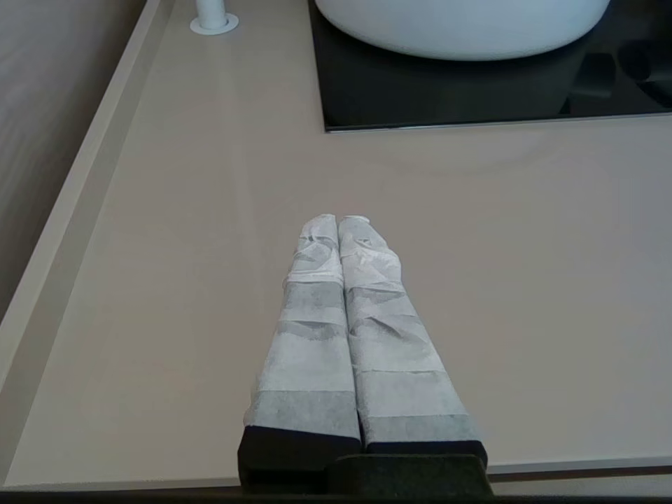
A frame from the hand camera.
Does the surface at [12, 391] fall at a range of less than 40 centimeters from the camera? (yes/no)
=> yes
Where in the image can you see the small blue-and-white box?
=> small blue-and-white box not found
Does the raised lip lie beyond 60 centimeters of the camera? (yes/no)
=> no
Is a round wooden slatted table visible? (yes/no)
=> no
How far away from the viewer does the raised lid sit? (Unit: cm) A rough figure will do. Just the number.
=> not in view
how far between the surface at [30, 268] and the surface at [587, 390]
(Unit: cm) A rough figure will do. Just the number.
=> 33
